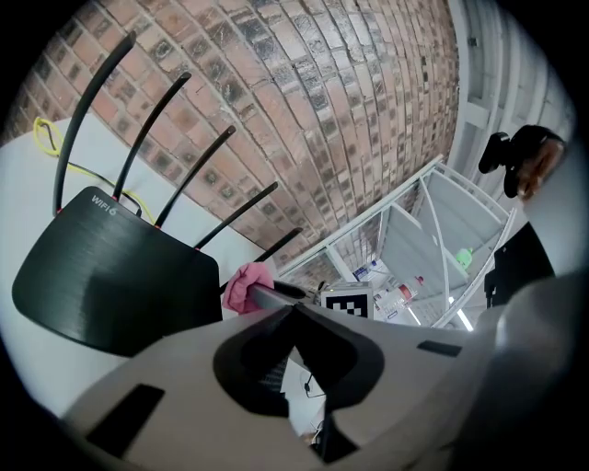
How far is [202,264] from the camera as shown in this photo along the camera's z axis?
8.62 inches

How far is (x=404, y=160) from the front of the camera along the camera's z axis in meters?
0.583

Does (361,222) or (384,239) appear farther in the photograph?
(384,239)

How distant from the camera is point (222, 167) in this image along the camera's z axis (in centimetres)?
34.0

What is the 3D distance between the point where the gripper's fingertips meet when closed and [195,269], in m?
0.193

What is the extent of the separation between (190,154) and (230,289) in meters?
0.343

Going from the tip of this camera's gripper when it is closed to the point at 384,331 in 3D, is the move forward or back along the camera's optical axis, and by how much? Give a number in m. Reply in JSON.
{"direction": "back", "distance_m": 0.056}

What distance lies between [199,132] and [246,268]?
1.120ft

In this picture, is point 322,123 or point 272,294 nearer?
point 272,294

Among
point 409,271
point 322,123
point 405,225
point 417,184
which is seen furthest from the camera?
point 409,271

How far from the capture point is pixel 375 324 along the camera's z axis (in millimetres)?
63

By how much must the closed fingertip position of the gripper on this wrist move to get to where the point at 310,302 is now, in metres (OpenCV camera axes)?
(0.018, 0.052, 0.089)

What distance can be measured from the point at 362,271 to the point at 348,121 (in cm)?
91.7

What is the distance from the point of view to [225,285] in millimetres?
238

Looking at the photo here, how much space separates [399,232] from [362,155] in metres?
0.582

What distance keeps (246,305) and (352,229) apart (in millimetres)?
653

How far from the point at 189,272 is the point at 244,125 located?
1.158ft

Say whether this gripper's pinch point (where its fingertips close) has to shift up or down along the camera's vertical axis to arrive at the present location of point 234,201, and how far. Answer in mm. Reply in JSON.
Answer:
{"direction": "up", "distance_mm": 157}

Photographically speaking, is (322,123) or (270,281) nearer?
(270,281)

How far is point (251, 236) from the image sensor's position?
55.9 cm

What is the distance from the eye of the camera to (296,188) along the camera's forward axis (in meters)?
0.483

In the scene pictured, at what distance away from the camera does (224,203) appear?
0.415 meters

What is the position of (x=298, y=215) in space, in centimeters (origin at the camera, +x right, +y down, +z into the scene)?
(2.2, -7.7, 58.1)

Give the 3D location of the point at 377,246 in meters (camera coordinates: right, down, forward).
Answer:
(0.798, 0.125, 1.195)

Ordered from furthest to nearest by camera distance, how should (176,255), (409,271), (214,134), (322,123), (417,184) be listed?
(409,271), (417,184), (322,123), (214,134), (176,255)

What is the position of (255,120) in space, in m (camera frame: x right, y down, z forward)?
(-0.096, -0.288, 0.290)

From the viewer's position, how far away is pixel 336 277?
1.386 m
